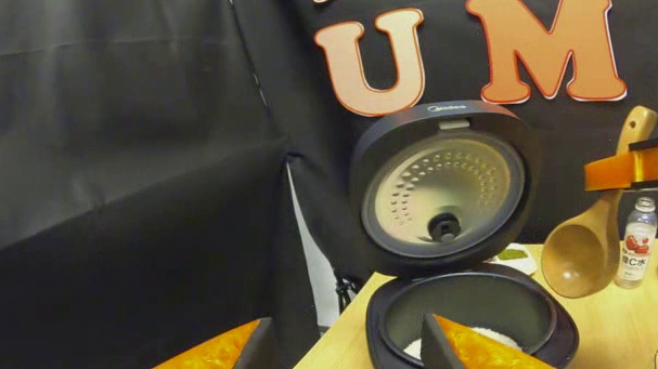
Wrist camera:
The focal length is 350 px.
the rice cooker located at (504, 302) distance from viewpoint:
15.5 inches.
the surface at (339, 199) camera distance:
45.6 inches.
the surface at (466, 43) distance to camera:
28.1 inches.
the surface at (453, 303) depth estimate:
17.1 inches.
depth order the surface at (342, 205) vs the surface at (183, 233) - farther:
The surface at (342, 205).
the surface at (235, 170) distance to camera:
36.7 inches.
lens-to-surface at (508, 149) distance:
13.2 inches.
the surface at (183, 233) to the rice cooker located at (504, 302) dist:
26.9 inches.
